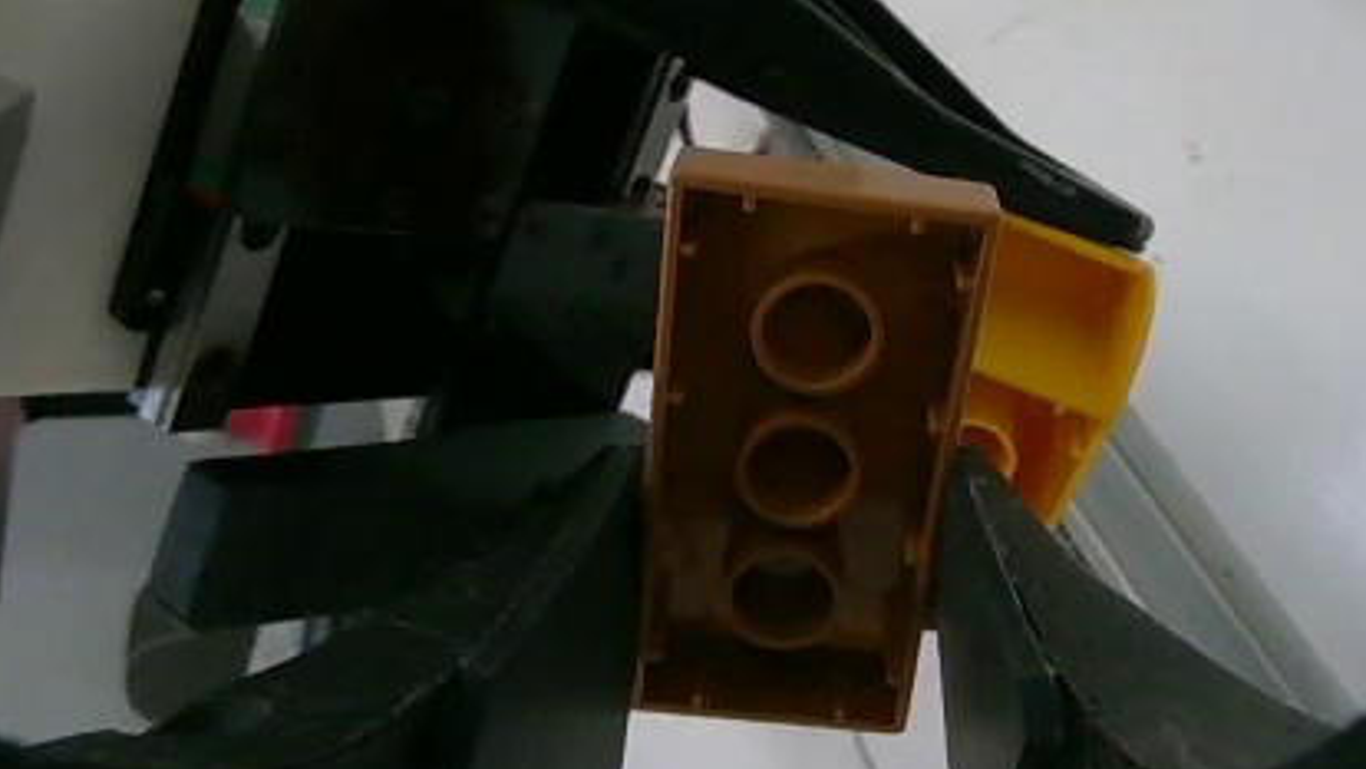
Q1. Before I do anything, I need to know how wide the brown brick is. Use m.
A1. approx. 0.030 meters

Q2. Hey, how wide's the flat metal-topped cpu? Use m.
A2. I can't spot any flat metal-topped cpu.

